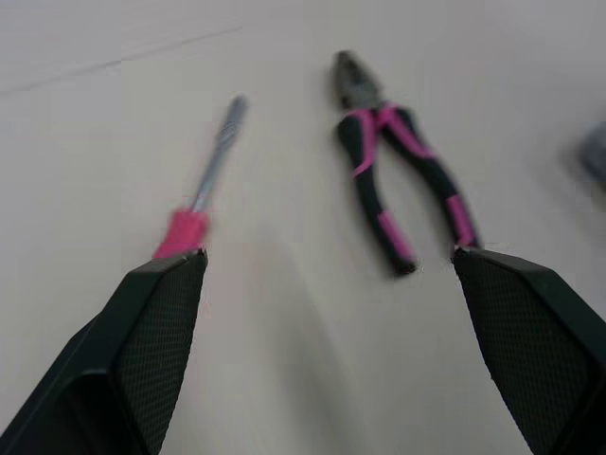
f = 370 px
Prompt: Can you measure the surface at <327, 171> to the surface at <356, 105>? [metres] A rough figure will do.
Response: 0.05 metres or so.

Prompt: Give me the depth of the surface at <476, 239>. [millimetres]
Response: Its depth is about 188 millimetres.

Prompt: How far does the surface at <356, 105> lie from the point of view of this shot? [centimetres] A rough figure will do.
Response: It's about 23 centimetres away.

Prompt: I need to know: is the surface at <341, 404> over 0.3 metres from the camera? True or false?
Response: false

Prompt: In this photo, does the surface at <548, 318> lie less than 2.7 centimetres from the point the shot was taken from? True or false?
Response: false

